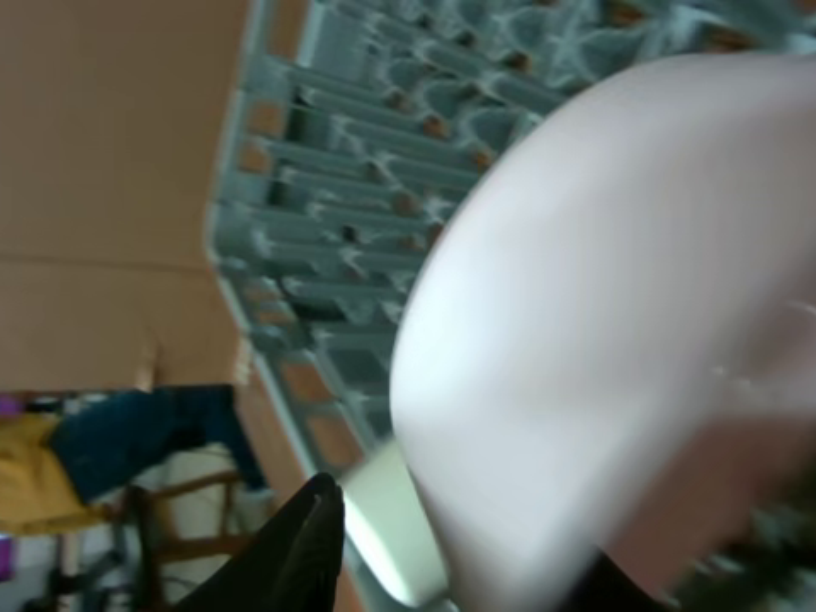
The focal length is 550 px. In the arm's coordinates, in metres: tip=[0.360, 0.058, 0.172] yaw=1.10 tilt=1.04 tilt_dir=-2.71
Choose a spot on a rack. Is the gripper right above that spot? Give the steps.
Rack: at (339, 203)
Going straight down, the gripper lands at: (791, 436)
Gap right in the picture ≈ -0.305 m
Gap up in the picture ≈ 0.152 m
Picture right, in the arm's axes = (cos(yaw), sin(yaw)) = (cos(1.10), sin(1.10)) = (0.454, 0.891)
Picture up, in the arm's axes = (-sin(yaw), cos(yaw)) = (-0.891, 0.454)
Move = gap right × picture right + gap up × picture up = -0.305 × (0.454, 0.891) + 0.152 × (-0.891, 0.454) = (-0.274, -0.203) m
Target = tip + move = (0.360, 0.058) + (-0.274, -0.203) = (0.086, -0.145) m
Length of the move = √((-0.274)² + (-0.203)²) = 0.341 m
Lined up (within 0.02 m)? 0.341 ≥ 0.02, so no
